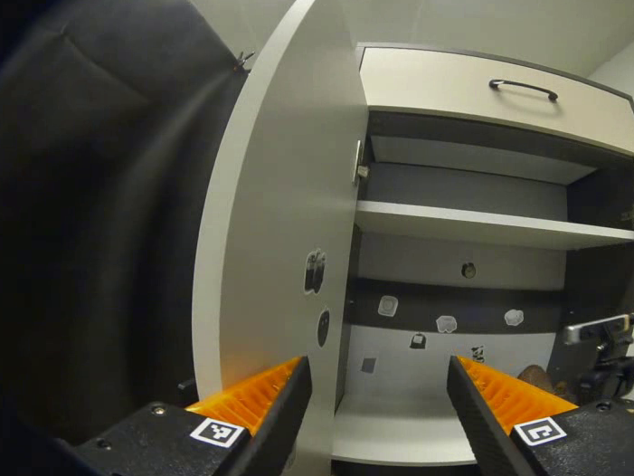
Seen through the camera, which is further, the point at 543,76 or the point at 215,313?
the point at 543,76

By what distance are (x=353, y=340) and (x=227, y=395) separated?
545 millimetres

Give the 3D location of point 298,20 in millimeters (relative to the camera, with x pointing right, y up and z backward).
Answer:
(-20, 135, -117)

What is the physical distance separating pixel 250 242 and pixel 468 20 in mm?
2010

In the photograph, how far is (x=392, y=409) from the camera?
1.692ft

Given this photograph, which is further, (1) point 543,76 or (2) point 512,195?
(2) point 512,195

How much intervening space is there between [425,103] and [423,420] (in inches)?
25.87

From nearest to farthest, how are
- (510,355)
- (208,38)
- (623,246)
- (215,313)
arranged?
1. (215,313)
2. (623,246)
3. (510,355)
4. (208,38)

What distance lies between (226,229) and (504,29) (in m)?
2.08

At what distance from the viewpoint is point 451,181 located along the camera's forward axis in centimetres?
54.4

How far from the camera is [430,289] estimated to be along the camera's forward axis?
553 millimetres

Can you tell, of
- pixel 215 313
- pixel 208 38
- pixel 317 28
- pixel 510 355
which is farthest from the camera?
pixel 208 38

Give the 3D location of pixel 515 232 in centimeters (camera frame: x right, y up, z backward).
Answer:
(28.1, 0.9, -34.3)

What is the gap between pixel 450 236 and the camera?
0.48 m

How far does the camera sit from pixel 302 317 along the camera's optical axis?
186mm

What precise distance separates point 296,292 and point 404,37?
2.07m

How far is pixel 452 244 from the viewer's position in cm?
54.7

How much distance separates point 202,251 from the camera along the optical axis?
10.2 cm

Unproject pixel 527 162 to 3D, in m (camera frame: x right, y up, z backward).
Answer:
(0.368, 0.156, -0.397)

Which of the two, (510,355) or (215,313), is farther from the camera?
(510,355)

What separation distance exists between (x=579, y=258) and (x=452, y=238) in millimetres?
300

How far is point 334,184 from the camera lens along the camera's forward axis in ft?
0.77

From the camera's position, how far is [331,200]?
0.760 ft
